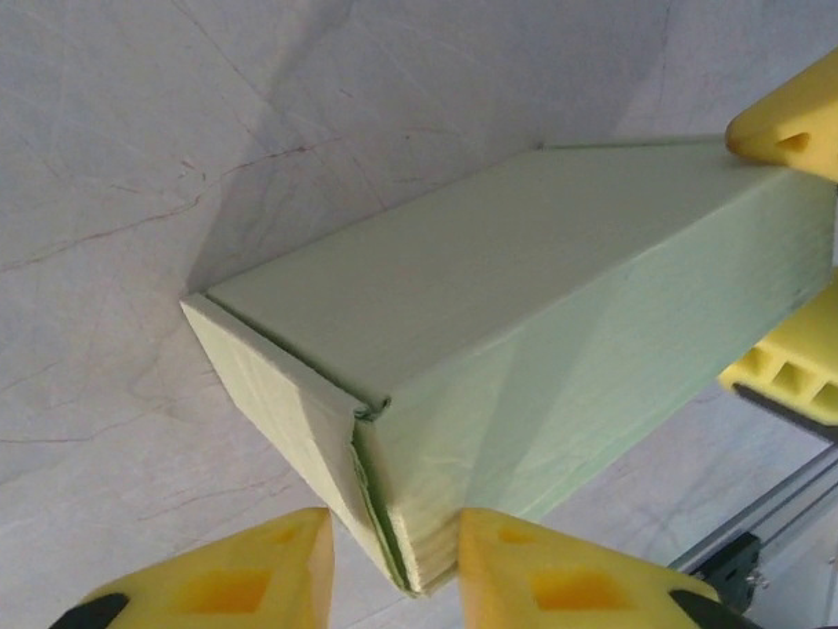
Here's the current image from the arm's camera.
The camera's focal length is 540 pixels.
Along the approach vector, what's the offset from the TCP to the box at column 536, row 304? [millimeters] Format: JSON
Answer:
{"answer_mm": 19}
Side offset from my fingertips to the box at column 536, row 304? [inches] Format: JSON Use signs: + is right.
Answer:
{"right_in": 1.0}
